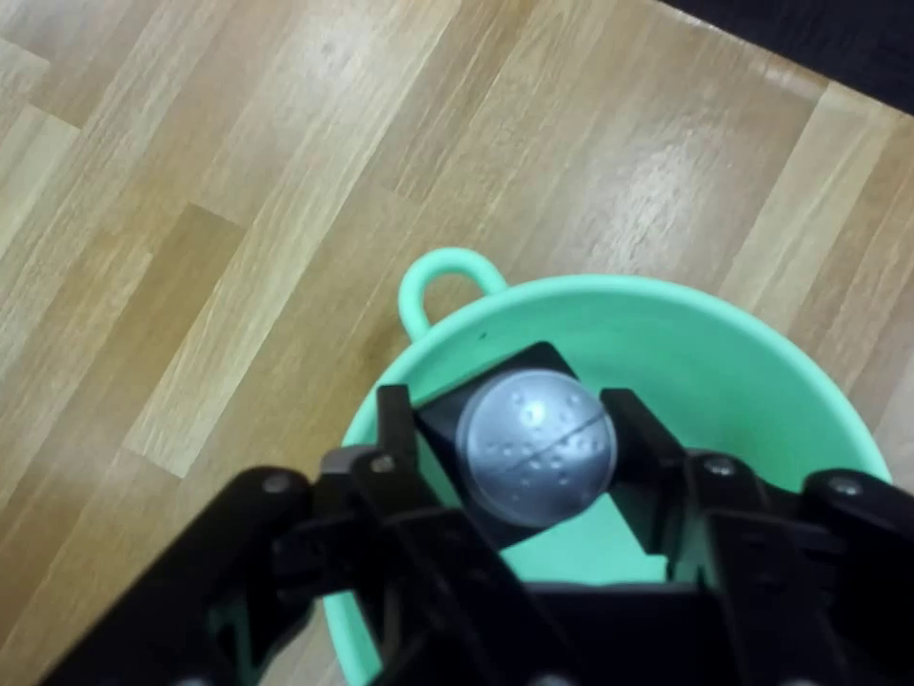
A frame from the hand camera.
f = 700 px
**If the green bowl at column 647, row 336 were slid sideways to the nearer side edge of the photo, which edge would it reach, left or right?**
right

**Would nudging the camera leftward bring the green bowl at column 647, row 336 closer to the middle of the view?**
no

